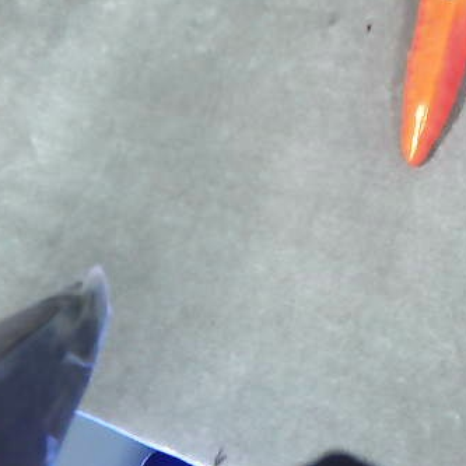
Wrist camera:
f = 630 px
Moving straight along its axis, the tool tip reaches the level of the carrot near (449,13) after 218 mm.
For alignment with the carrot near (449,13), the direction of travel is right.
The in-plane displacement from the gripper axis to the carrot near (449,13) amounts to 63 mm to the right and 30 mm up.
